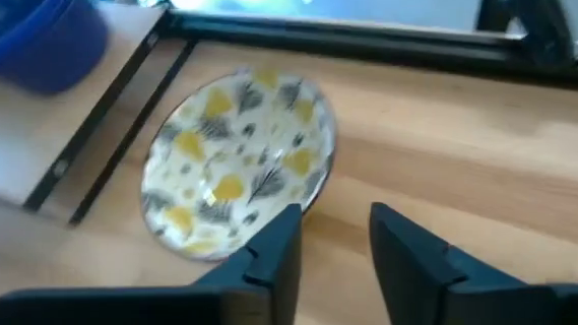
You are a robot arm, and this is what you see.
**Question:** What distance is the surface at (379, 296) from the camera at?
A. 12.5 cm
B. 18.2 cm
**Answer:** B

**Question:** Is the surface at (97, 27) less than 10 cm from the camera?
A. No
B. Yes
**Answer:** A

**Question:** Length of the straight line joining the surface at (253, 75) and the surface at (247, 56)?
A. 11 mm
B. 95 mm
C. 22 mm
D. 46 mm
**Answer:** B

